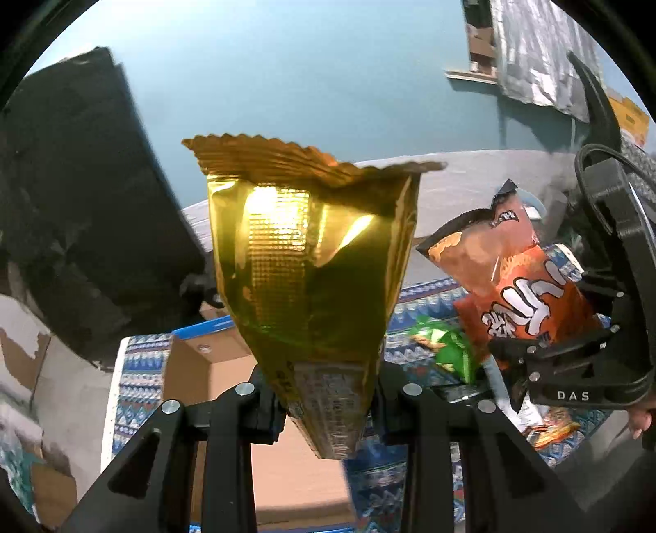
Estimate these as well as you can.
* **line length the surface at 475,171 to the surface at 123,163:** 1.237 m.
* **line length the surface at 531,194 to the surface at 320,380:** 1.166 m.
* **line length the surface at 468,109 to the surface at 459,149:** 0.169 m.
* **the surface at 531,194 vs the surface at 123,163 farther:** The surface at 531,194.
* **the surface at 475,171 camera range:** 0.828 m.
* **the surface at 146,265 observed depth:** 0.602 m.
* **viewer distance to the surface at 320,380:** 0.064 m.
